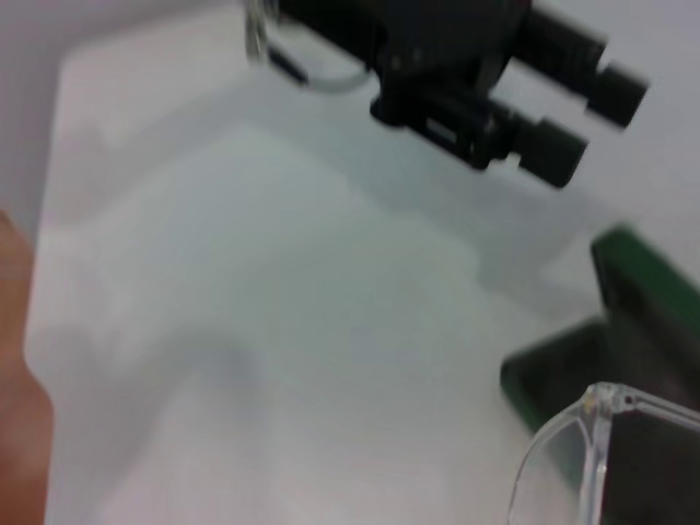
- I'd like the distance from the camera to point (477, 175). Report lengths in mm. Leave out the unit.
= 446
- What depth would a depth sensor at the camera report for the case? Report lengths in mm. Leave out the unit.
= 285
